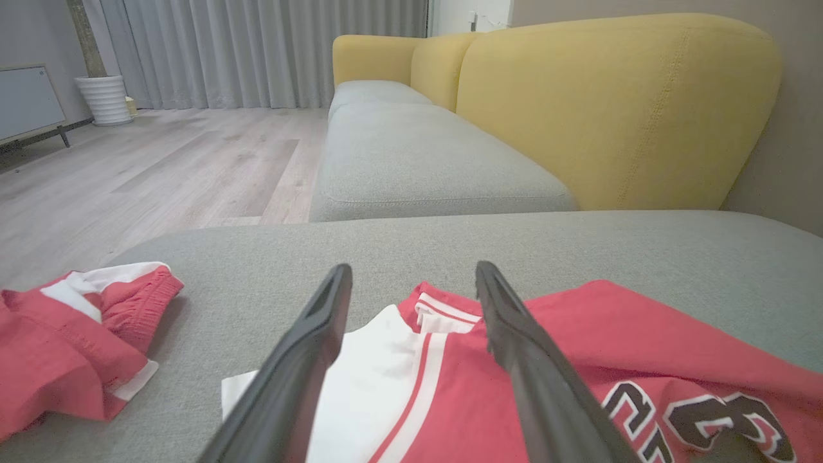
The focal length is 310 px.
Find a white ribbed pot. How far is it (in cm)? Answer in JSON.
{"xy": [101, 89], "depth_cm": 236.5}
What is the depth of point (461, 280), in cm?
30.8
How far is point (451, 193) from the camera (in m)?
0.62
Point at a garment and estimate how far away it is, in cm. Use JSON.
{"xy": [415, 406], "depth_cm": 18.3}
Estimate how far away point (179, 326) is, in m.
0.25
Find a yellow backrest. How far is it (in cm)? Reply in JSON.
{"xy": [627, 98], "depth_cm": 59.0}
